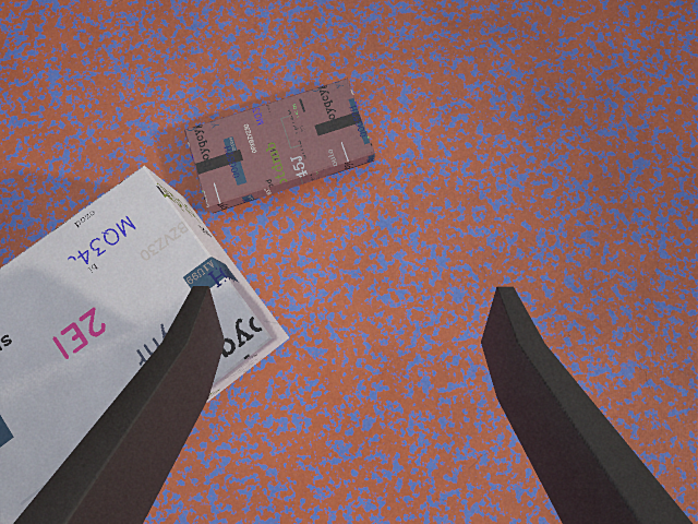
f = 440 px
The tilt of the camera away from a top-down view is 10°.
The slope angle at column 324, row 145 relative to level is 0°.
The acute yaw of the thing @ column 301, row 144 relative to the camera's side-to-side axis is 19°.
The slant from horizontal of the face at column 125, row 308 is 0°.
